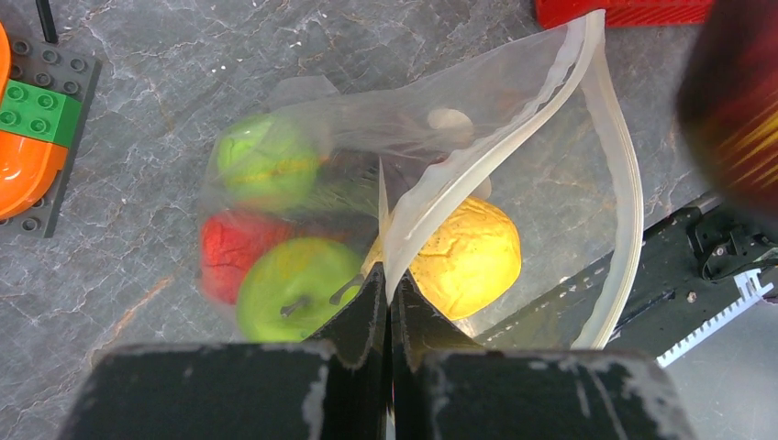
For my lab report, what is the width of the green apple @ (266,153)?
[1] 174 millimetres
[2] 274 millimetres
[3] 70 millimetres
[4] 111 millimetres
3
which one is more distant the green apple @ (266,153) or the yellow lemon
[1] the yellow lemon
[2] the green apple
2
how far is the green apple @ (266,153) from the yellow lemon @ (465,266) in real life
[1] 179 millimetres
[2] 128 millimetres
1
